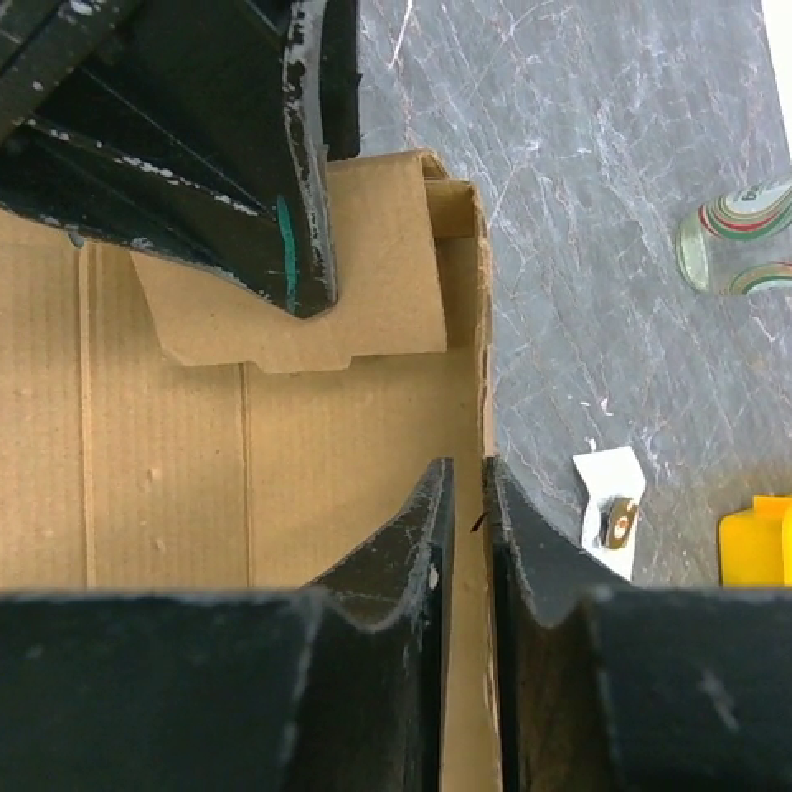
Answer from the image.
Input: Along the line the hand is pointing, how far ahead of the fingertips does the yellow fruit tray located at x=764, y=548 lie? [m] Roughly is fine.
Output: The yellow fruit tray located at x=764, y=548: 0.10 meters.
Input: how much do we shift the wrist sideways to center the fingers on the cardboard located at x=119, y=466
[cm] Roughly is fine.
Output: 10 centimeters left, roughly.
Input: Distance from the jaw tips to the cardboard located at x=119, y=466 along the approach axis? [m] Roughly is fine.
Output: About 0.03 meters, forward only.
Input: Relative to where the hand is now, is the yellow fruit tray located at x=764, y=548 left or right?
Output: Looks like right.
